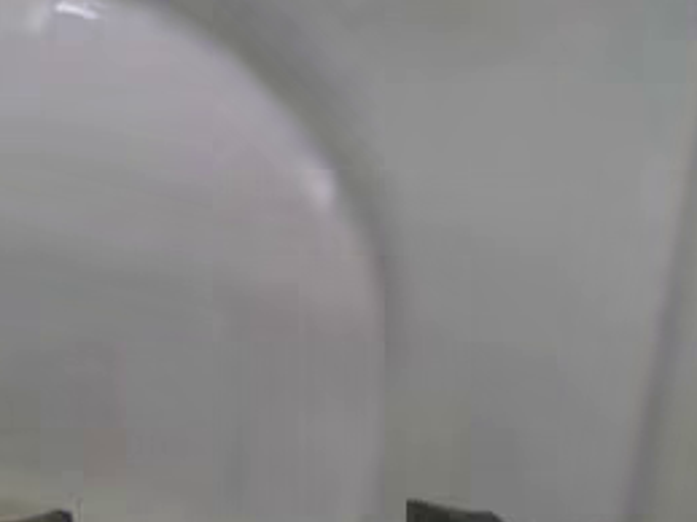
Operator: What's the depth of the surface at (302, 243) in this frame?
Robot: 39.5 cm.
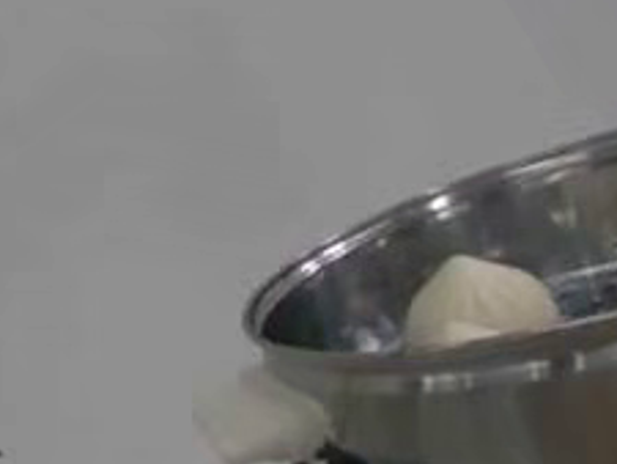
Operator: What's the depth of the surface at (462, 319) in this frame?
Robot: 47.3 cm.
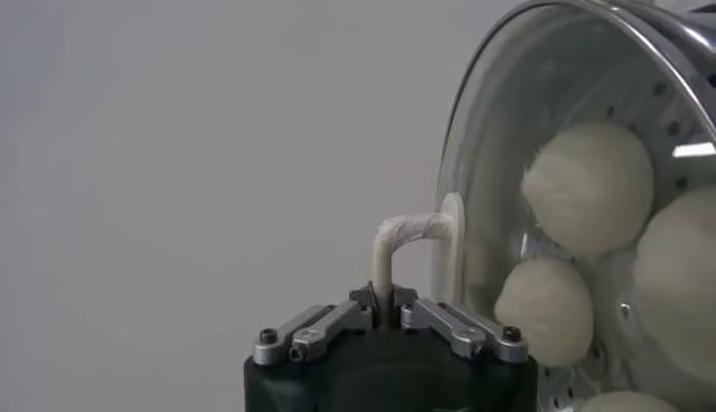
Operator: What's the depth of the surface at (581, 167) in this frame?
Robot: 20.1 cm.
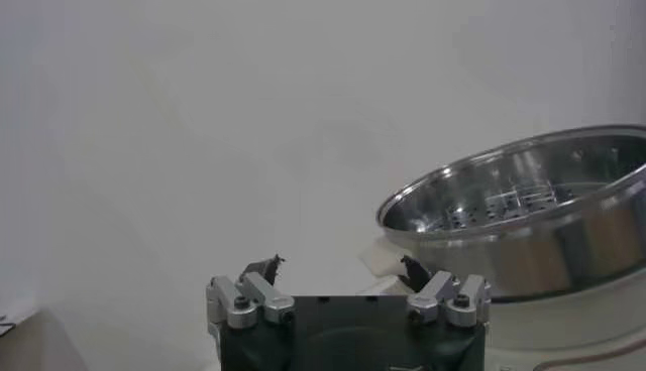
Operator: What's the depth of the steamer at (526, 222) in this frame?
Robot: 27.6 cm.
